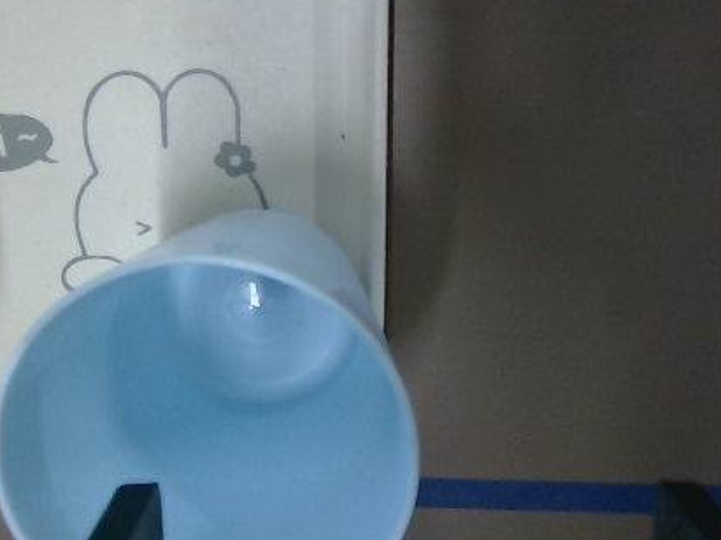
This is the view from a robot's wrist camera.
How far do the fingertips need to slide left or right to match up with the cup near x=218, y=370?
[1] 2 inches left
[2] 2 inches right
[1] 2 inches left
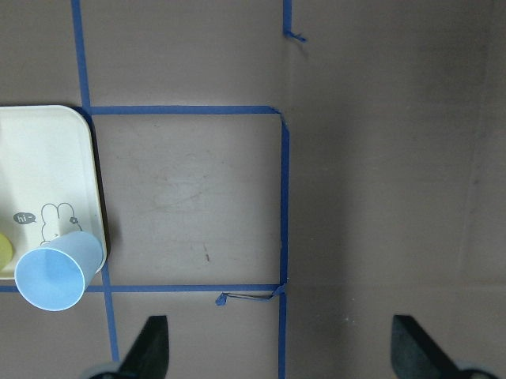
How far do the fingertips need to slide left or right to match up with the cup near x=53, y=274?
[1] 10 inches right
[2] 10 inches left
[2] 10 inches left
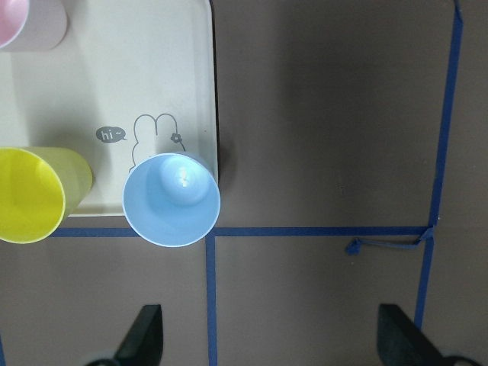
How far do the fingertips need to slide left or right to match up with the tray near x=123, y=94?
[1] 5 inches left
[2] 5 inches right
[1] 5 inches left
